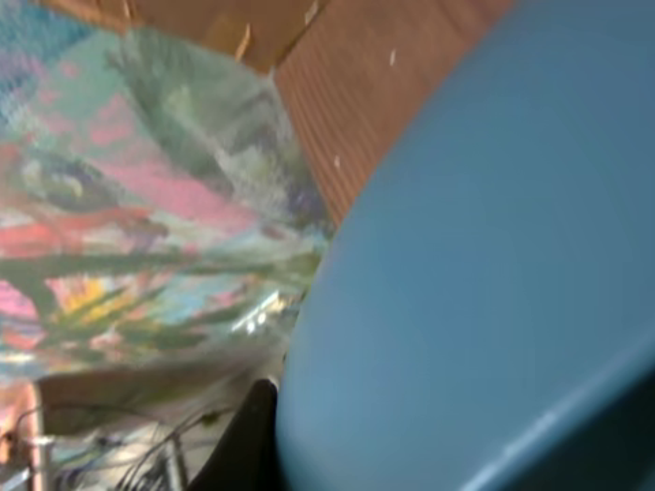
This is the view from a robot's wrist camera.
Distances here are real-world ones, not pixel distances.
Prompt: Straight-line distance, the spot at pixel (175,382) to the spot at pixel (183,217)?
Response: The distance from the spot at pixel (175,382) to the spot at pixel (183,217) is 1.119 metres.

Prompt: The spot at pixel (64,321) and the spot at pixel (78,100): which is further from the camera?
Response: Depth comparison of the spot at pixel (64,321) and the spot at pixel (78,100): the farther is the spot at pixel (64,321).

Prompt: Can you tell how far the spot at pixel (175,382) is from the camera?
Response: Along the camera's viewing axis, the spot at pixel (175,382) is 1.607 metres out.

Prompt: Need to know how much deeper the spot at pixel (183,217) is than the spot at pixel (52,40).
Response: The additional distance from the camera to the spot at pixel (183,217), beyond the spot at pixel (52,40), is 0.325 metres.

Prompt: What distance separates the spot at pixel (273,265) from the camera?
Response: Looking through the camera, the spot at pixel (273,265) is about 0.997 metres away.

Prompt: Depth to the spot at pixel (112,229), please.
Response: As far as I can tell, the spot at pixel (112,229) is 0.650 metres from the camera.

